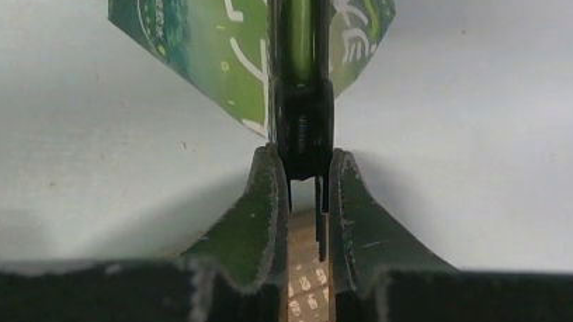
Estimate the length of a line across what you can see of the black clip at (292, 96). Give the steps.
Physical span ≈ 1.7 cm
Edges: (270, 96), (333, 96)
Span in the image = 333 - 270 = 63 px
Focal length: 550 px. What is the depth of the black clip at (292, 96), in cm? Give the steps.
Distance = focal length · physical span / span in the image = 550 · 1.7 / 63 = 14.8 cm
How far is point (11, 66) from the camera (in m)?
0.31
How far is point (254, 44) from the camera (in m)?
0.18
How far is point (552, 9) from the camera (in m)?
0.41
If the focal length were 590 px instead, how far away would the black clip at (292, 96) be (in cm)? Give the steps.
Distance = focal length · physical span / span in the image = 590 · 1.7 / 63 = 15.9 cm
